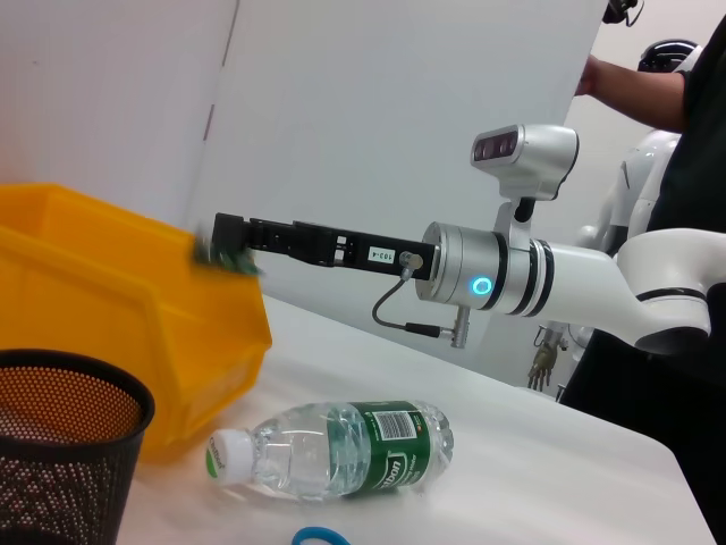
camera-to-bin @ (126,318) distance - 40.9 cm
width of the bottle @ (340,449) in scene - 6.2 cm
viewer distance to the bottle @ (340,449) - 44.0 cm
